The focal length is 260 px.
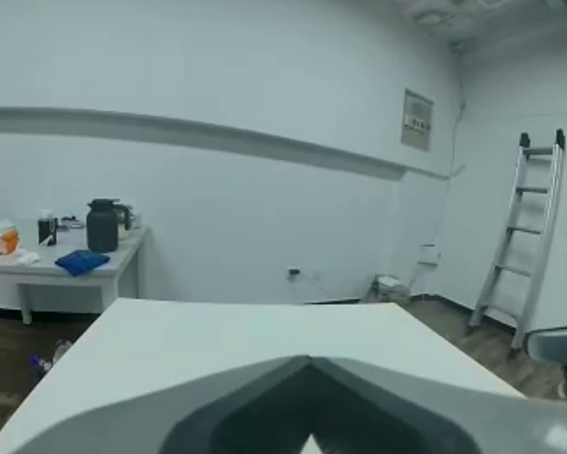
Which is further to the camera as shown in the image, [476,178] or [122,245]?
[476,178]

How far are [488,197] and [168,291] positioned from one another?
2988 mm

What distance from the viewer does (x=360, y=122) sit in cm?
207.7

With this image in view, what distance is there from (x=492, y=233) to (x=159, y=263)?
9.574 ft

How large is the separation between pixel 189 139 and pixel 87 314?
147.8 cm

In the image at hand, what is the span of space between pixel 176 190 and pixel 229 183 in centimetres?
36.7

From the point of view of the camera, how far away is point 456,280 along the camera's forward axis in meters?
2.443

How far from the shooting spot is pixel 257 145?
6.169ft

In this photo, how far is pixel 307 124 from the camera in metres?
1.927

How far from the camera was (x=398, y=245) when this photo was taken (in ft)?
8.284

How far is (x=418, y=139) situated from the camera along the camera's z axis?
7.670 ft

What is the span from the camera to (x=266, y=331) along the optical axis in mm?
565

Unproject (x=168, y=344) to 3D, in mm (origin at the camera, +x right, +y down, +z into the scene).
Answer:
(-226, 227, 477)

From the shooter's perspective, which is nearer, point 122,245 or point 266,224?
point 122,245

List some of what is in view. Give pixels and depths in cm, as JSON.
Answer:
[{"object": "ladder", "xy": [516, 236], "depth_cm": 190.2}]

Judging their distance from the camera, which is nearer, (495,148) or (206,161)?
(206,161)

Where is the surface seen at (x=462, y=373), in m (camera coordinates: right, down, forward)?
(0.346, 0.294, 0.418)

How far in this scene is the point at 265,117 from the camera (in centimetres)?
181.4
